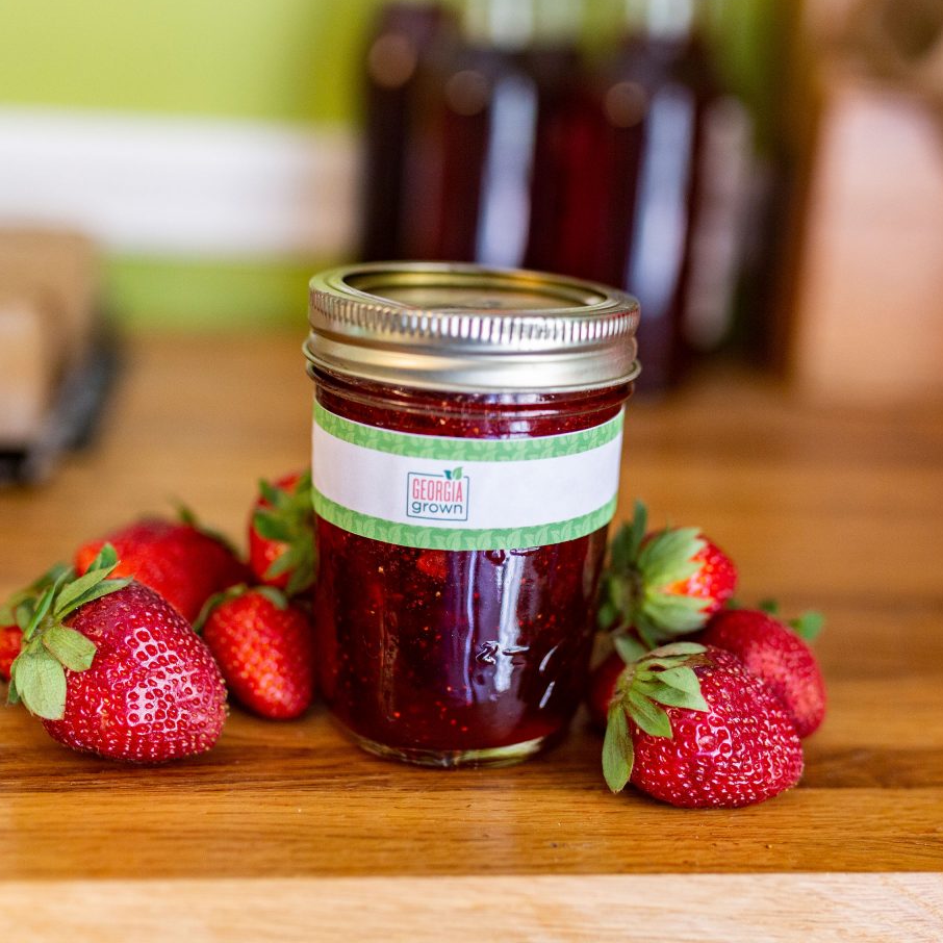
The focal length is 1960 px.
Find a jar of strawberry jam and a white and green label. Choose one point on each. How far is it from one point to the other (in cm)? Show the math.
Jar of strawberry jam: pixel (461, 502), depth ≈ 42.0 cm
White and green label: pixel (464, 486), depth ≈ 41.9 cm
Gap in the image plane ≈ 0.3 cm
Depth gap = 42.0 - 41.9 = 0.1 cm
Total distance = √(gap in the image plane² + depth gap²) = √(0.3² + 0.1²) = 0.3 cm
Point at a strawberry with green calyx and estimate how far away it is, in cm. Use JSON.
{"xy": [118, 670], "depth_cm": 42.2}
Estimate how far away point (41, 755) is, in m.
0.442
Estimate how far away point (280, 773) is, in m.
0.441
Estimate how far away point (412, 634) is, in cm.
43.3
